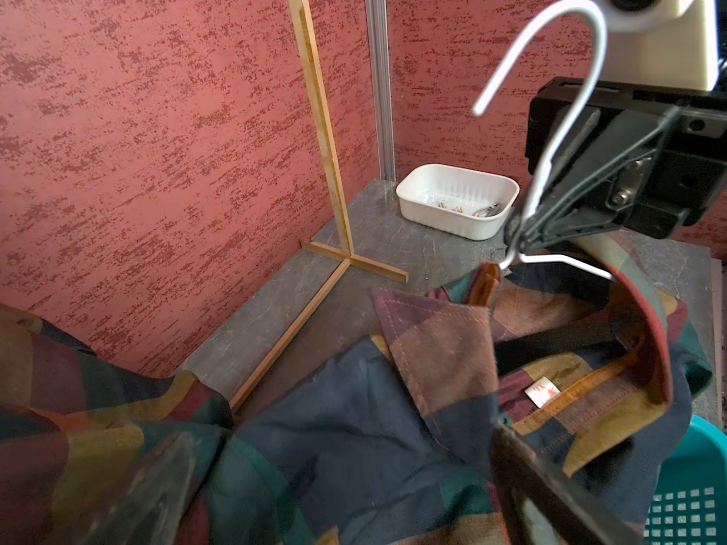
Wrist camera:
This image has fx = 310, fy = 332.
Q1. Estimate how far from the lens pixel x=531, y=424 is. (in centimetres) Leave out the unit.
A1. 21.5

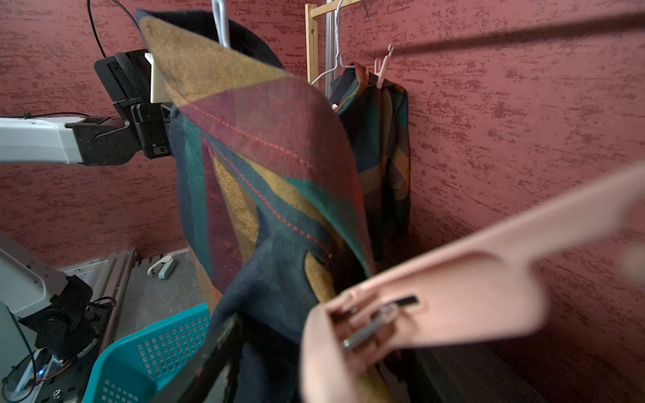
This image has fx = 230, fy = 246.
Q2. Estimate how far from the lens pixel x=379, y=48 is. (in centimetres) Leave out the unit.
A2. 58.9

